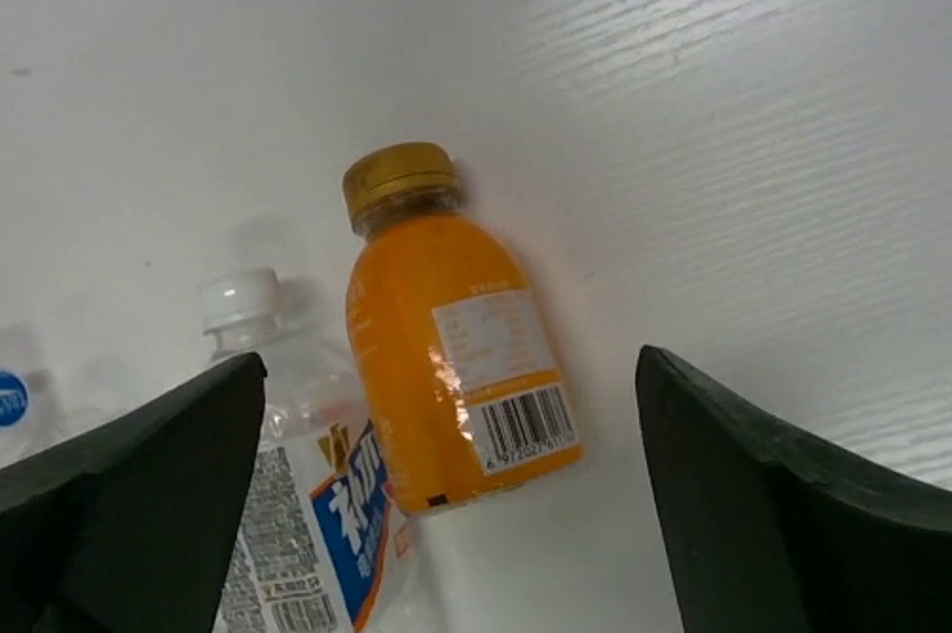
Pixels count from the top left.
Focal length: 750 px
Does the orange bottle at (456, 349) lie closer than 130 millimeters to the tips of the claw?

Yes

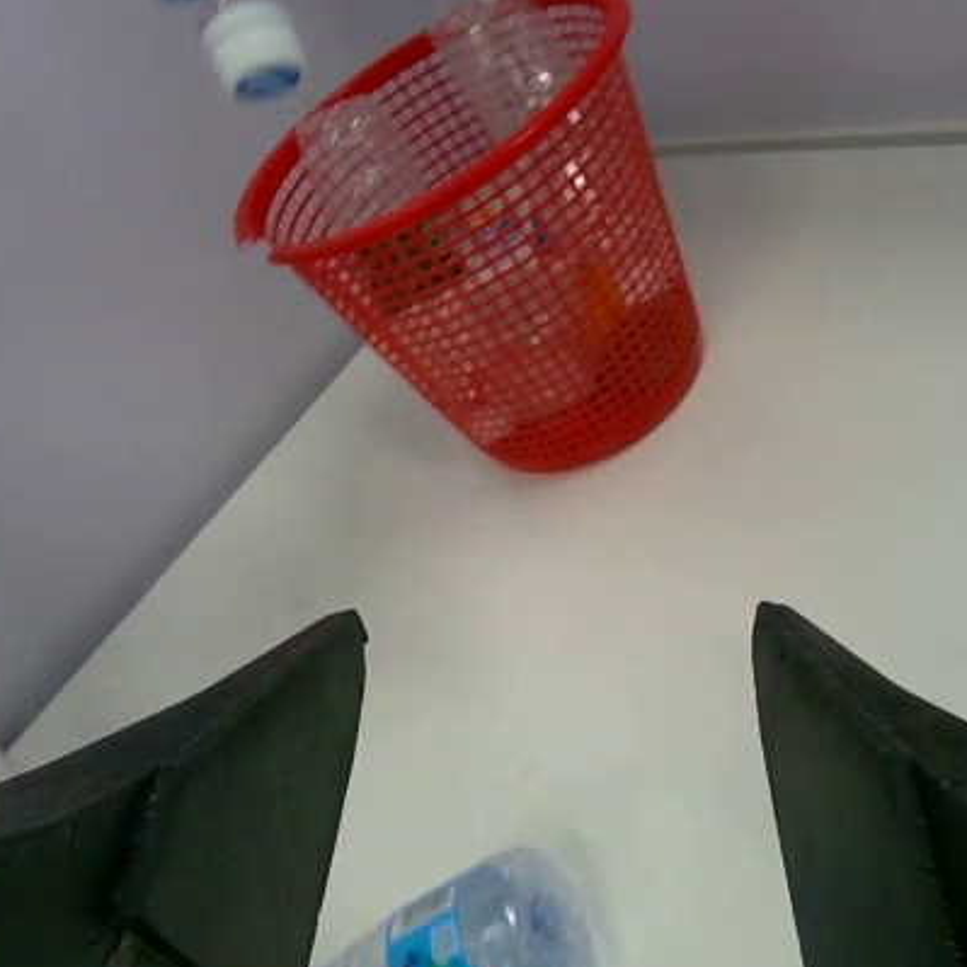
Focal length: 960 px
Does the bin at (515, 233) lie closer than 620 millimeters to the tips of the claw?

Yes

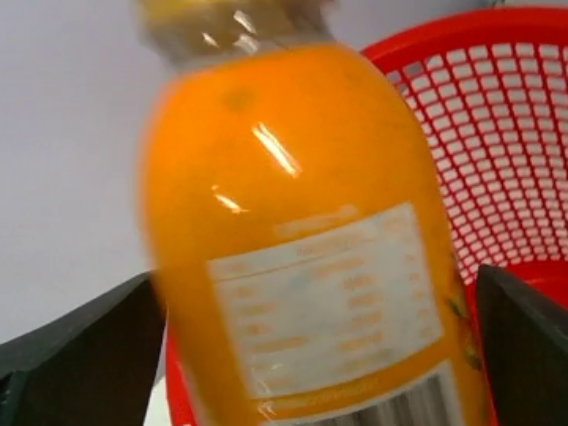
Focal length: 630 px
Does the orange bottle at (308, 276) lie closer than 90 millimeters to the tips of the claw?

Yes

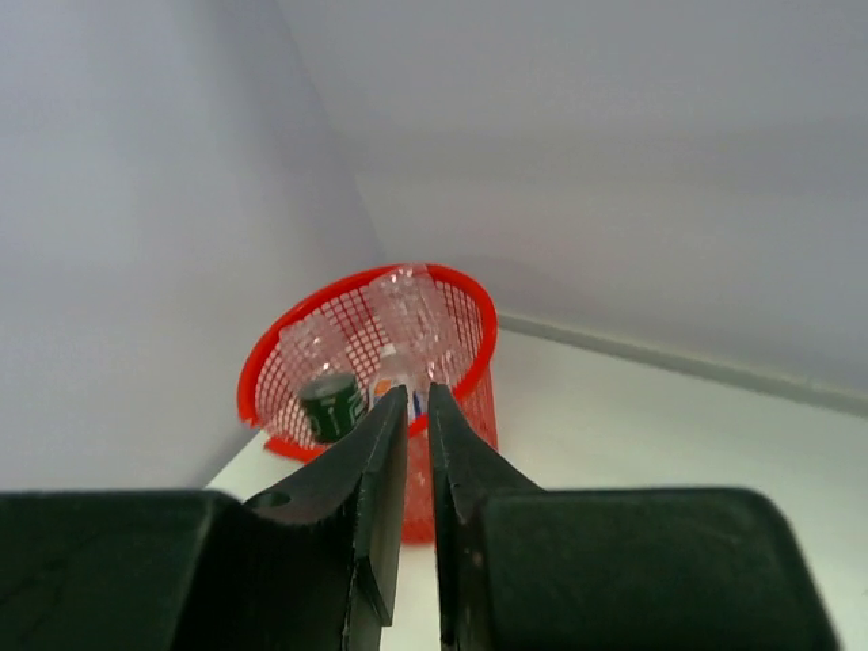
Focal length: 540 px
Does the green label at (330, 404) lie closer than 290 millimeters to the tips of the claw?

No

